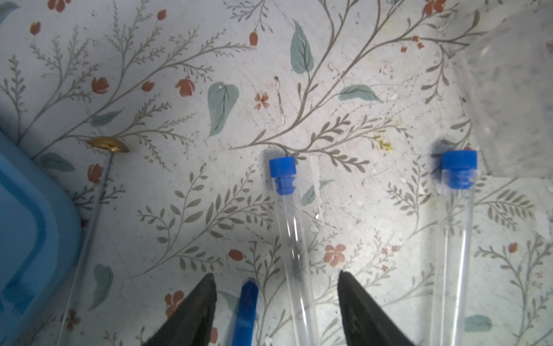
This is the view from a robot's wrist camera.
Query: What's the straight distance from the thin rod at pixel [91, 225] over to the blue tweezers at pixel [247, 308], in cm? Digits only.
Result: 10.9
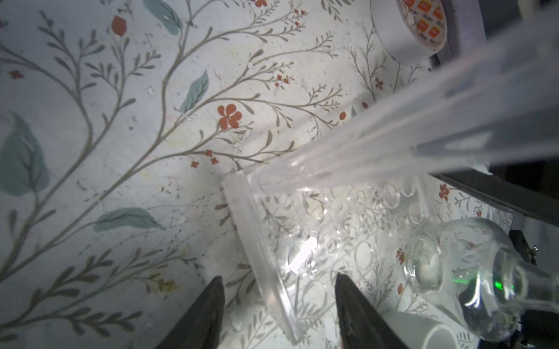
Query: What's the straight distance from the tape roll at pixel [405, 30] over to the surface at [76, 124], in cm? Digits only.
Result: 25.2
